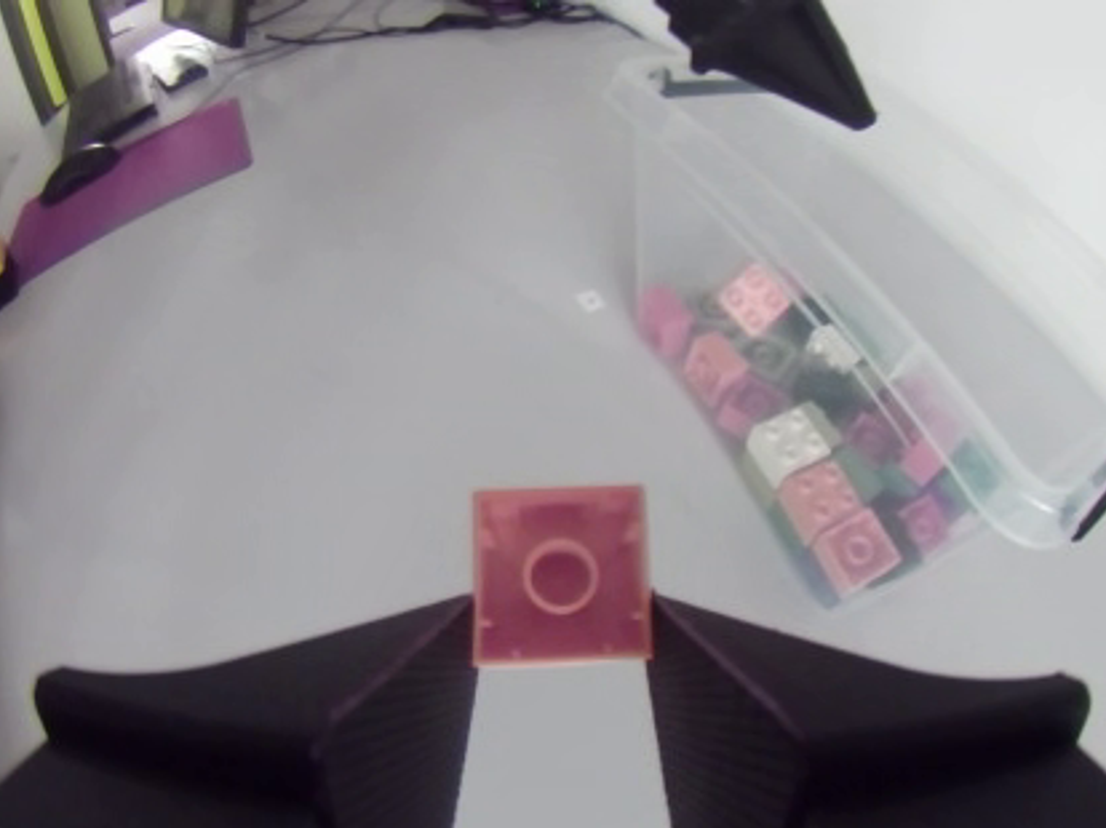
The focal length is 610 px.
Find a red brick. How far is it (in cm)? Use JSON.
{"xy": [562, 567], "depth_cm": 10.2}
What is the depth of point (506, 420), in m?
0.356
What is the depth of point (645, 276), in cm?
35.4
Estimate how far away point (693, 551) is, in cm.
31.5
